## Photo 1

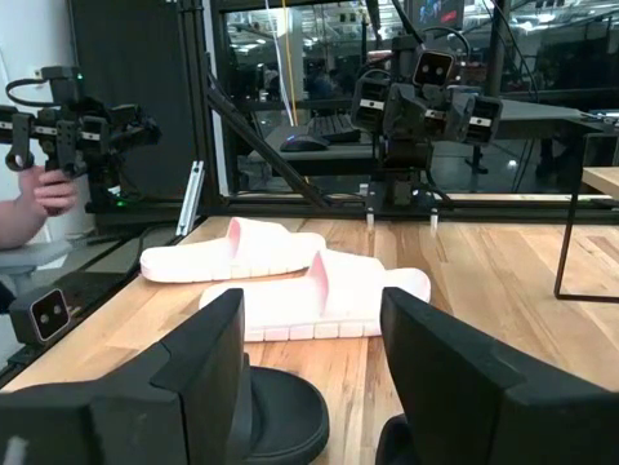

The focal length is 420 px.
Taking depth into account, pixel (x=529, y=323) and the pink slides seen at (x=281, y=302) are 251 mm apart.
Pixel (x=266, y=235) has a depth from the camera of 548 mm.
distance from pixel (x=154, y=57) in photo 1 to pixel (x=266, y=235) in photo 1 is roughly 2214 mm
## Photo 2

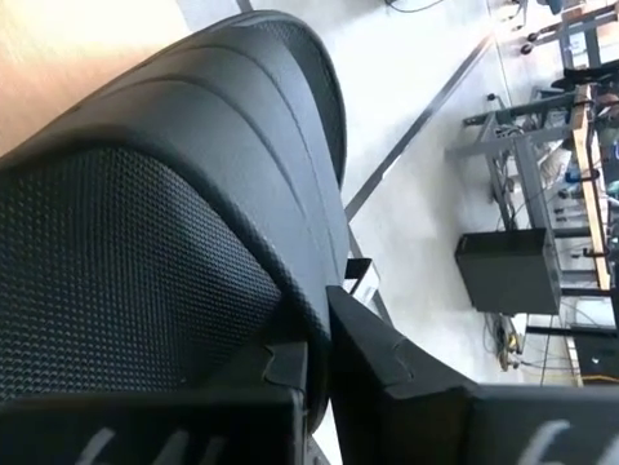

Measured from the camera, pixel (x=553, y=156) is 3285 mm away.
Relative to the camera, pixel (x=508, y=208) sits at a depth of 3108 mm.
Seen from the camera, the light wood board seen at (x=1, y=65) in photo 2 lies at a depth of 225 mm.
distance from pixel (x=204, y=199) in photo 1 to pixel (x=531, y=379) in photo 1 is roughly 773 mm
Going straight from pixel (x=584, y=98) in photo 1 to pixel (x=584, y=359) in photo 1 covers 3347 mm.
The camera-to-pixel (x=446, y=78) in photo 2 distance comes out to 3222 mm.
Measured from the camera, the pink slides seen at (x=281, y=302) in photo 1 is 439 mm away.
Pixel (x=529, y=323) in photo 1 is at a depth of 436 mm.
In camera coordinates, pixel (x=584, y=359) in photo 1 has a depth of 384 mm.
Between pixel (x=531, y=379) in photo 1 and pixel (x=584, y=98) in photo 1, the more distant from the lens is pixel (x=584, y=98) in photo 1.
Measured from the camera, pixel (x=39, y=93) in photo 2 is 240 mm away.
